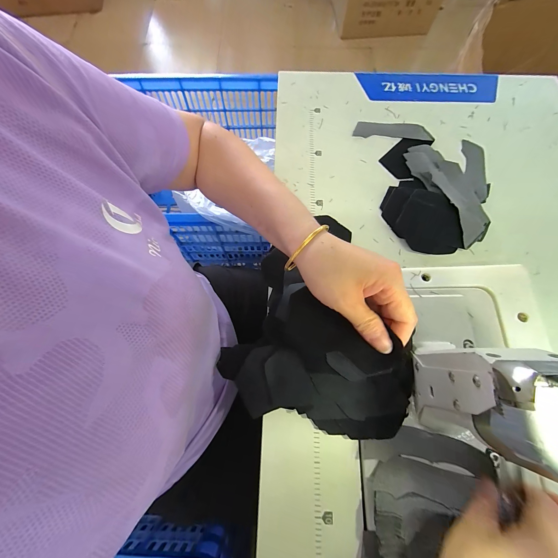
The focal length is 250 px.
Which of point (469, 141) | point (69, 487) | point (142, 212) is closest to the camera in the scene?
point (69, 487)

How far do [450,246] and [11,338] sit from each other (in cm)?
46.2

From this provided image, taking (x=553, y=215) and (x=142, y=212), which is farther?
(x=553, y=215)

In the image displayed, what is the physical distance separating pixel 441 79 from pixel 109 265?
2.144 feet

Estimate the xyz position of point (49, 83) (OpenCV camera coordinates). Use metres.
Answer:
(-0.140, -0.119, 0.155)

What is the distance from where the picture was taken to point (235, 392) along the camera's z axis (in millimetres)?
409

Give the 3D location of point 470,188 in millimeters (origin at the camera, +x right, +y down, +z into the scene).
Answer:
(298, -141, 396)

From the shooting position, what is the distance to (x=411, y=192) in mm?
391

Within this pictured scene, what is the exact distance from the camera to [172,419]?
0.186 meters

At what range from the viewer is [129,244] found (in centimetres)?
18.0

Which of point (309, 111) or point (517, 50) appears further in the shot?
point (517, 50)

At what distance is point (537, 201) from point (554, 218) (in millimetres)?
36

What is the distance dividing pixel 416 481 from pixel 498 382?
0.177 metres

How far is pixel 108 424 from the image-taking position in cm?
15.5

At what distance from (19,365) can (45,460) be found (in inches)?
2.02

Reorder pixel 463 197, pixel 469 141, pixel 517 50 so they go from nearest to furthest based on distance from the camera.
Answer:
pixel 463 197, pixel 469 141, pixel 517 50

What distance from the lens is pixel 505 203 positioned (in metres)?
0.399

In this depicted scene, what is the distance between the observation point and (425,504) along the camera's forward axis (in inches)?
9.94

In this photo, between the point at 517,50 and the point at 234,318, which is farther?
the point at 517,50

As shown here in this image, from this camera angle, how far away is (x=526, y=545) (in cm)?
16.9

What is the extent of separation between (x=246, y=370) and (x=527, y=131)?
62.8 centimetres

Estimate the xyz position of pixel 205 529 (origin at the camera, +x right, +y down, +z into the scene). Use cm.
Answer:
(-13.5, 46.0, 46.7)

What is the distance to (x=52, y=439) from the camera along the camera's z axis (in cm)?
13.7
